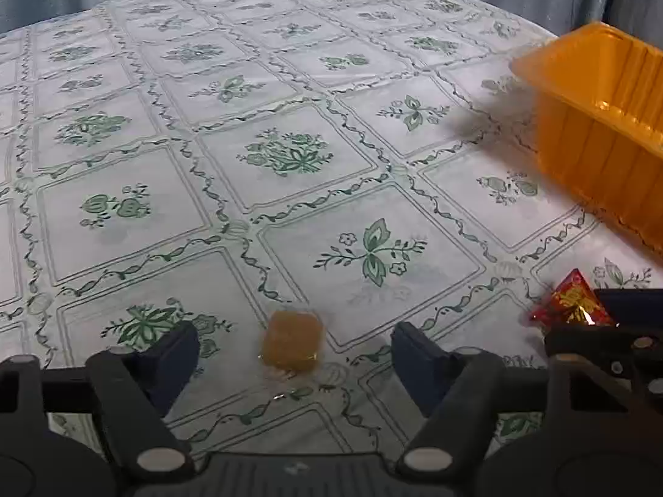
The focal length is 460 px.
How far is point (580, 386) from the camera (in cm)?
7.6
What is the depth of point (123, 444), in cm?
6.3
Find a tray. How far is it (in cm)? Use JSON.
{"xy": [613, 138], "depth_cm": 19.1}
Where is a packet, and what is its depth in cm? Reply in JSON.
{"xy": [573, 303], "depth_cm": 16.6}
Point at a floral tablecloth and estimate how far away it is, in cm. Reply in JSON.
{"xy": [124, 126], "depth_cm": 28.8}
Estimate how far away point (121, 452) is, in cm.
6.1
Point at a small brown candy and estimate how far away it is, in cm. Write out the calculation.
Location: (292, 337)
Edge pixels: (285, 372), (300, 311)
Span in the image = sqrt((300 - 285)^2 + (372 - 311)^2) = 63 px
Actual span ≈ 2.4 cm
Distance from the camera = focal length * actual span / span in the image = 460 * 2.4 / 63 = 17.5 cm
